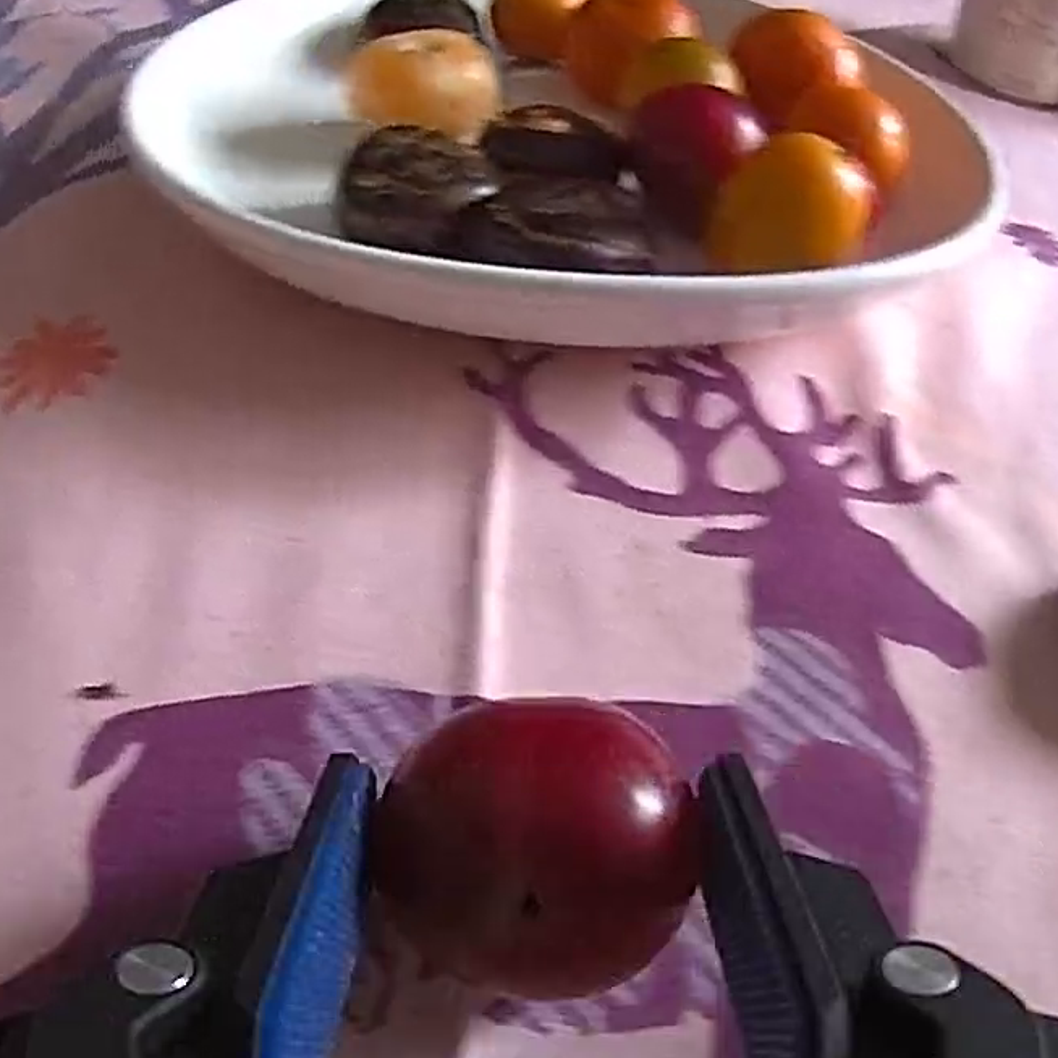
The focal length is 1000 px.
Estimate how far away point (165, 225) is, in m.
0.257
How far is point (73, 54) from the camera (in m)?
0.346
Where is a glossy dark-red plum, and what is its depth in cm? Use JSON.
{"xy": [541, 866], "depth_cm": 9.7}
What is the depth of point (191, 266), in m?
0.244
